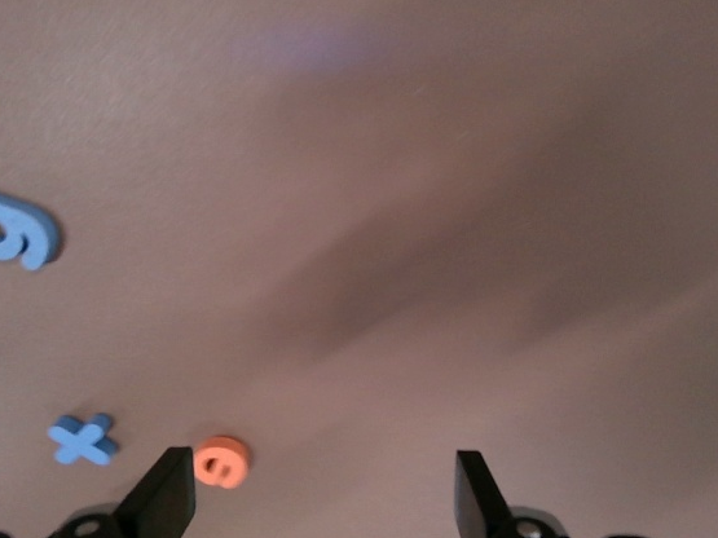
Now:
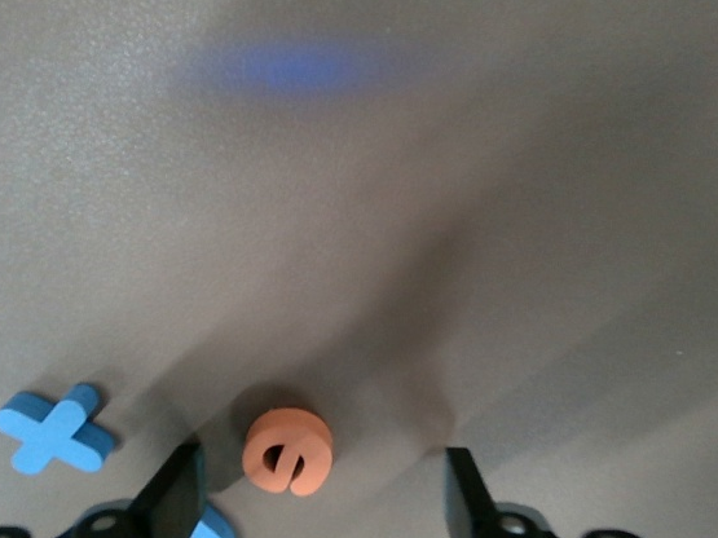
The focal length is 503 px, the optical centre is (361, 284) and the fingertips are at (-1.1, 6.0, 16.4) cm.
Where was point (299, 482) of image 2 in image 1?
[226, 480]
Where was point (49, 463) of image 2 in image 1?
[77, 458]
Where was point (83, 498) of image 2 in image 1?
[94, 481]
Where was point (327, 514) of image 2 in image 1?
[244, 500]
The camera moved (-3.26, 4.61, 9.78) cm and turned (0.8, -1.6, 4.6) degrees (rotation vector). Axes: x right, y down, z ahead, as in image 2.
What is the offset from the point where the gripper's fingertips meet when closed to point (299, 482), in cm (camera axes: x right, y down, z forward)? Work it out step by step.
Same point in image 1: (226, 480)
Lens distortion: small
Without the rotation = (226, 480) rotated by (-0.8, 1.6, -4.6) degrees = (257, 496)
Parallax in x = 257 − 299 = -42 px
Pixels from centre = 257 − 361 = -104 px
Depth = (focal length × move right − pixels from centre × move ahead) ÷ parallax = (503 × (-3.26) − (-104) × 9.78) ÷ (-42) = (-1639.78 − (-1017.12)) ÷ (-42) = -622.66 ÷ (-42) = 14.8 cm
Right of the camera = (x − centre x) × depth ÷ focal length = (299 − 361) × 14.8 ÷ 503 = -1.8 cm
Down from the camera = (y − centre y) × depth ÷ focal length = (482 − 284) × 14.8 ÷ 503 = 5.8 cm
From the fingertips = (right, down, depth) − fingertips = (-1.8, 5.8, 14.8) − (-1.1, 6.0, 16.4) = (-0.7, -0.2, -1.6) cm
Would the fingertips close on that exact spot? yes
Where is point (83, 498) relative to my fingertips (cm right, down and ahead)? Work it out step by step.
Same point in image 1: (94, 481)
Lens distortion: small
Without the rotation = (94, 481) rotated by (-0.8, 1.6, -4.6) degrees = (127, 506)
Parallax in x = 127 − 83 = 44 px
Pixels from centre = 127 − 361 = -234 px
Depth = (focal length × move right − pixels from centre × move ahead) ÷ parallax = (503 × (-3.26) − (-234) × 9.78) ÷ 44 = (-1639.78 − (-2288.52)) ÷ 44 = 648.74 ÷ 44 = 14.7 cm
Right of the camera ≈ -8.2 cm
Down from the camera ≈ 6.4 cm
From the fingertips = (right, down, depth) − fingertips = (-8.2, 6.4, 14.7) − (-1.1, 6.0, 16.4) = (-7.1, 0.4, -1.7) cm
Would the fingertips close on that exact spot? no
